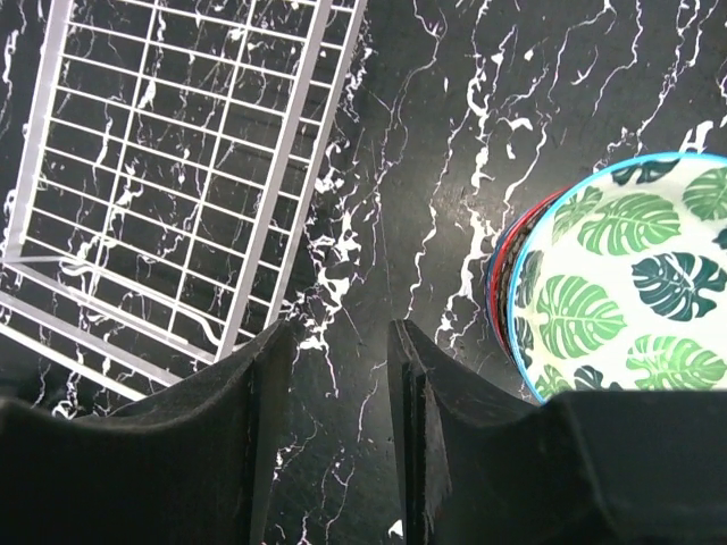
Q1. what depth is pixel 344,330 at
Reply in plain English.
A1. From where the picture was taken, pixel 344,330 is about 0.356 m away.

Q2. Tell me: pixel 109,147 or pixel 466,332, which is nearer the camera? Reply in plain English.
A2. Of pixel 109,147 and pixel 466,332, the shallower in depth is pixel 466,332.

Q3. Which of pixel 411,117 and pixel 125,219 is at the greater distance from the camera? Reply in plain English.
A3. Of pixel 411,117 and pixel 125,219, the camera is farther from pixel 125,219.

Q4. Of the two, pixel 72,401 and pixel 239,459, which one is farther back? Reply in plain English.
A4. Between pixel 239,459 and pixel 72,401, the one that lies farther from the camera is pixel 72,401.

